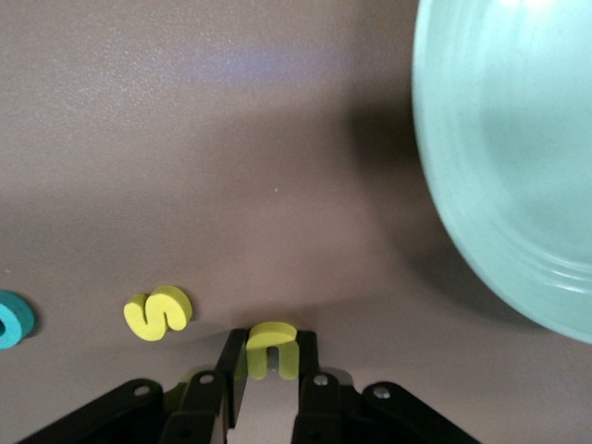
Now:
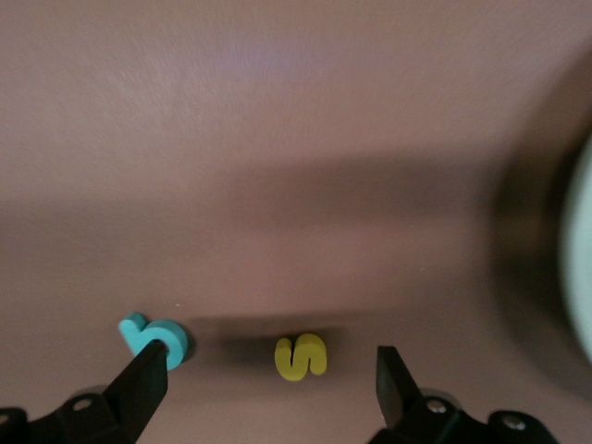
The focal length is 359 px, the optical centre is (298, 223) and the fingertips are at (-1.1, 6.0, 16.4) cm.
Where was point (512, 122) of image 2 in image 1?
out of view
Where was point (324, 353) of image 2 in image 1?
[178, 305]
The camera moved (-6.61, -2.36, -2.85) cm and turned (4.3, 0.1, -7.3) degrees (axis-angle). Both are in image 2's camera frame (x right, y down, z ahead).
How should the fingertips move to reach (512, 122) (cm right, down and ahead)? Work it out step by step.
In image 1: out of view, so can't triangulate
Depth by eye ≈ 14.8 cm
Right of the camera ≈ 9.0 cm
Down from the camera ≈ -4.2 cm
From the fingertips = (right, down, depth) - fingertips = (9.0, -4.2, 14.8) - (-1.1, 6.0, 16.4) = (10.1, -10.2, -1.6) cm
Would closing now pinch that exact spot? no
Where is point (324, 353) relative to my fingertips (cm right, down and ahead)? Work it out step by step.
In image 1: (178, 305)
Lens distortion: small
With the camera's turn undone = (178, 305) rotated by (-4.3, -0.1, 7.3) degrees = (164, 317)
Parallax in x = 164 - 324 = -160 px
Pixels from centre = 164 - 298 = -134 px
Depth = (focal length × move right - pixels from centre × move ahead) / parallax = (359 × (-6.61) - (-134) × (-2.85)) / (-160) = (-2372.99 - 381.9) / (-160) = -2754.89 / (-160) = 17.2 cm
Right of the camera = (x - centre x) × depth / focal length = (324 - 298) × 17.2 / 359 = 1.2 cm
Down from the camera = (y - centre y) × depth / focal length = (353 - 223) × 17.2 / 359 = 6.2 cm
From the fingertips = (right, down, depth) - fingertips = (1.2, 6.2, 17.2) - (-1.1, 6.0, 16.4) = (2.3, 0.2, 0.8) cm
Would closing now pinch that exact spot? maybe
